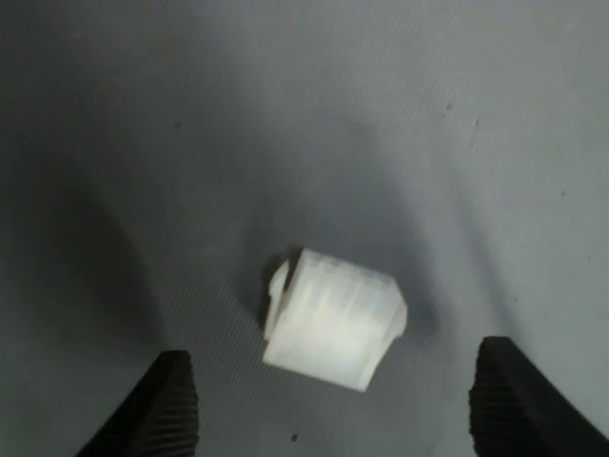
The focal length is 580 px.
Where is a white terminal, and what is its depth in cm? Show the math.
Location: (337, 318)
Edges: (270, 301), (394, 339)
Size in pixels = √((394 - 270)² + (339 - 301)²) = 130 px
Physical size ≈ 3.0 cm
Depth = focal length × physical size / size in pixels = 580 × 3.0 / 130 = 13.4 cm
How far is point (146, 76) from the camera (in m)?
0.12
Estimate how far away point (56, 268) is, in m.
0.13
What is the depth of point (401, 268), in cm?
13.2
